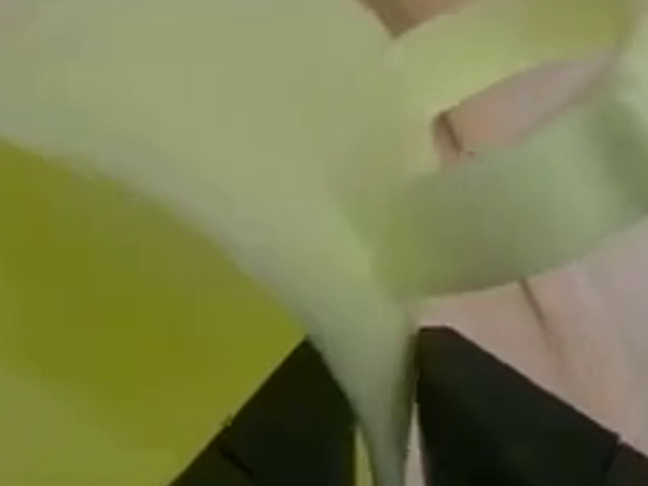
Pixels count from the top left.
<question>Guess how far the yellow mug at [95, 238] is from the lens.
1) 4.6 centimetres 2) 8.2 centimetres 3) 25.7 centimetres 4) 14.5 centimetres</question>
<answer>4) 14.5 centimetres</answer>
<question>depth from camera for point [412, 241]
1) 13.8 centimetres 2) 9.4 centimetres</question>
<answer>2) 9.4 centimetres</answer>
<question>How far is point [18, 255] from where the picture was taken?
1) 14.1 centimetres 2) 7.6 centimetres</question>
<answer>1) 14.1 centimetres</answer>
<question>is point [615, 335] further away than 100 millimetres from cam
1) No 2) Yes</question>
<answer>2) Yes</answer>
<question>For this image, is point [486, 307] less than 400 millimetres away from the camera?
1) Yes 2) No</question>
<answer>1) Yes</answer>
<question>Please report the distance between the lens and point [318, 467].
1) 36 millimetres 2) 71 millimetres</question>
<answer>2) 71 millimetres</answer>
